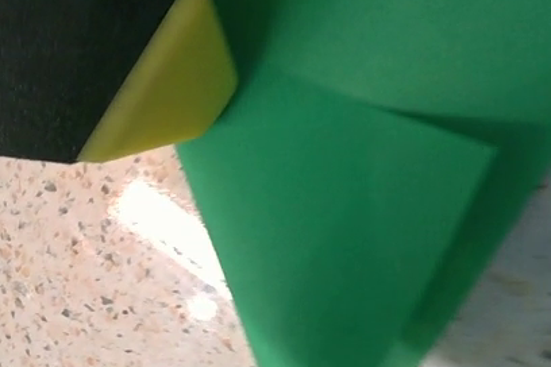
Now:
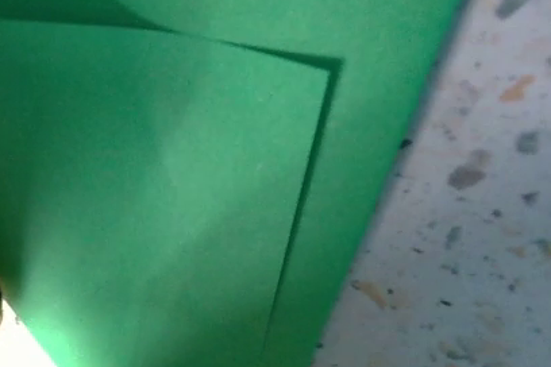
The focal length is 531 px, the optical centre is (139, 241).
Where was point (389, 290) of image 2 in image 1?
[516, 280]
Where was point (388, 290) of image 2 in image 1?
[515, 280]
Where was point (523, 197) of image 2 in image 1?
out of view
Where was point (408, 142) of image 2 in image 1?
[543, 186]
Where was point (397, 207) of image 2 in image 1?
[530, 225]
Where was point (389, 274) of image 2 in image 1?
[517, 270]
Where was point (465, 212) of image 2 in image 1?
out of view
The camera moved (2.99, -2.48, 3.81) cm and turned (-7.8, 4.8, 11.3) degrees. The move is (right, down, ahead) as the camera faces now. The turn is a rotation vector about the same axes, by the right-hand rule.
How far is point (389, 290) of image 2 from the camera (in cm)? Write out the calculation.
In image 1: (516, 280)
Lens distortion: small
With the camera's turn undone = (516, 280) rotated by (7.8, -4.8, -11.3) degrees = (449, 141)
Parallax in y = 141 - 290 = -149 px
Pixels from centre = 141 - 241 = -100 px
Depth = (focal length * move down - pixels from centre * move ahead) / parallax = (531 * (-2.48) - (-100) * 3.81) / (-149) = (-1316.88 - (-381)) / (-149) = -935.88 / (-149) = 6.3 cm
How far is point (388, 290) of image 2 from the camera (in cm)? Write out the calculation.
In image 1: (515, 280)
Lens distortion: small
With the camera's turn undone = (515, 280) rotated by (7.8, -4.8, -11.3) degrees = (448, 141)
Parallax in y = 141 - 290 = -149 px
Pixels from centre = 141 - 241 = -100 px
Depth = (focal length * move down - pixels from centre * move ahead) / parallax = (531 * (-2.48) - (-100) * 3.81) / (-149) = (-1316.88 - (-381)) / (-149) = -935.88 / (-149) = 6.3 cm
